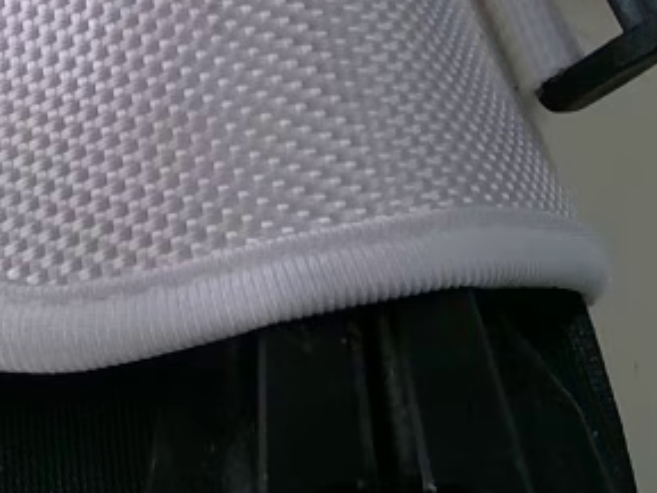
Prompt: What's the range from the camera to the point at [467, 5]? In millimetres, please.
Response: I'd estimate 90 mm.

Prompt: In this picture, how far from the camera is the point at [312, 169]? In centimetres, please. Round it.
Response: Around 7 cm.

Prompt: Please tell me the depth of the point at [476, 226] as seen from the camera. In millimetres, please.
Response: It's about 70 mm away.

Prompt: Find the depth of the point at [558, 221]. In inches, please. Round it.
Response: The depth is 3 in.

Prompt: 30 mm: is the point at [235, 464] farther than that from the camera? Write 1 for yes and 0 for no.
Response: 1

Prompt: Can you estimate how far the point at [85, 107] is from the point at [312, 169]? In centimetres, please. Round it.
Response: About 2 cm.

